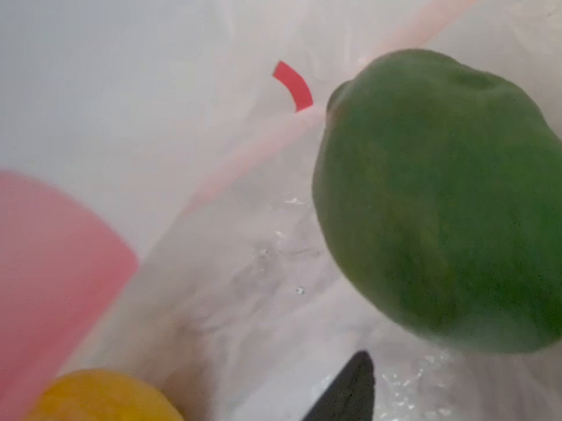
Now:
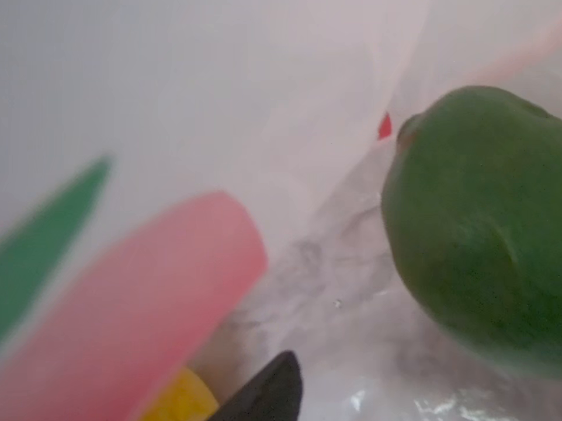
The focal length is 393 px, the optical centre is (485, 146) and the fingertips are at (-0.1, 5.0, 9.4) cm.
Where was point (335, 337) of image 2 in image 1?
[294, 332]
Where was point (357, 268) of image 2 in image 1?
[312, 260]
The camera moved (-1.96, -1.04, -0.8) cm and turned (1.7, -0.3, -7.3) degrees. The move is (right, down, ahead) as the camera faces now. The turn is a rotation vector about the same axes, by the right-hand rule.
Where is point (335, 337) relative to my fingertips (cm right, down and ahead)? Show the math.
Same point in image 1: (294, 332)
Lens distortion: small
Without the rotation = (294, 332) rotated by (-1.7, 0.3, 7.3) degrees = (271, 320)
Shift in x = 271 - 335 = -64 px
Pixels from centre = 271 - 485 = -214 px
Depth = (focal length * move right - pixels from centre * move ahead) / shift = (393 * (-1.96) - (-214) * (-0.8)) / (-64) = (-770.28 - 171.2) / (-64) = -941.48 / (-64) = 14.7 cm
Right of the camera: about -5.6 cm
Down from the camera: about 6.7 cm
From the fingertips = (right, down, depth) - fingertips = (-5.6, 6.7, 14.7) - (-0.1, 5.0, 9.4) = (-5.5, 1.7, 5.3) cm
Is that point where the fingertips would close? no
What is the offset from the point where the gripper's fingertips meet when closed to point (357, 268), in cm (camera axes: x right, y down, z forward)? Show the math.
Same point in image 1: (312, 260)
Lens distortion: small
Without the rotation = (312, 260) rotated by (-1.7, 0.3, 7.3) degrees = (299, 249)
Shift in x = 299 - 357 = -58 px
Pixels from centre = 299 - 485 = -186 px
Depth = (focal length * move right - pixels from centre * move ahead) / shift = (393 * (-1.96) - (-186) * (-0.8)) / (-58) = (-770.28 - 148.8) / (-58) = -919.08 / (-58) = 15.8 cm
Right of the camera: about -5.1 cm
Down from the camera: about 4.6 cm
From the fingertips = (right, down, depth) - fingertips = (-5.1, 4.6, 15.8) - (-0.1, 5.0, 9.4) = (-5.0, -0.4, 6.4) cm
Is that point where the fingertips would close? no
